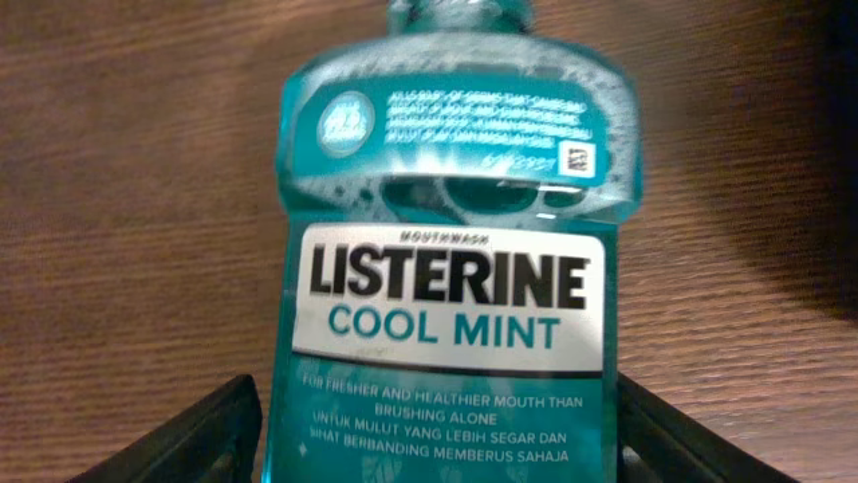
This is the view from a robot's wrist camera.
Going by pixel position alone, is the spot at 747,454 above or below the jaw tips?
below
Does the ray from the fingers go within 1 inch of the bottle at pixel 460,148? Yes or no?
no
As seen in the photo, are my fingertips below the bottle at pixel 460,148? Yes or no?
yes
